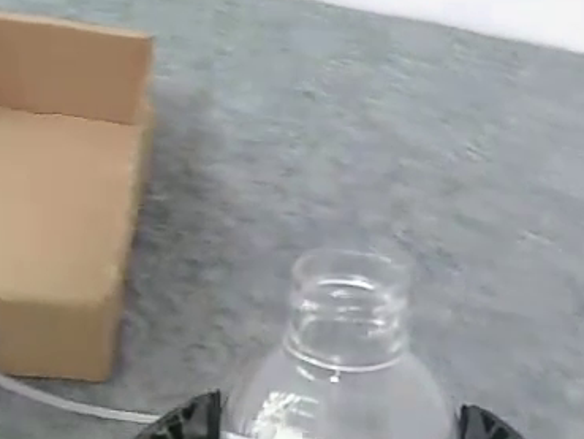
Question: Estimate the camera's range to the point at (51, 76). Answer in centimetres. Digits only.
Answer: 35.0

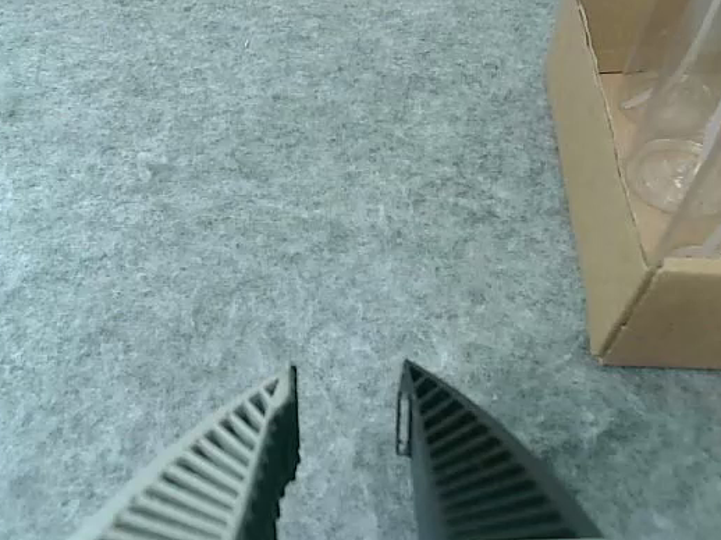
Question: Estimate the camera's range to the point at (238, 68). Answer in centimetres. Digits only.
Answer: 30.0

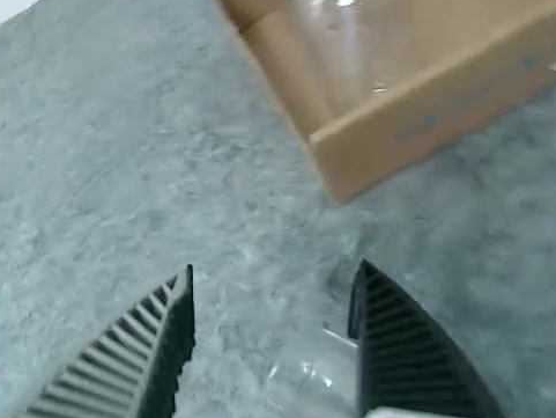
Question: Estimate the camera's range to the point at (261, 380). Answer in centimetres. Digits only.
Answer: 21.9

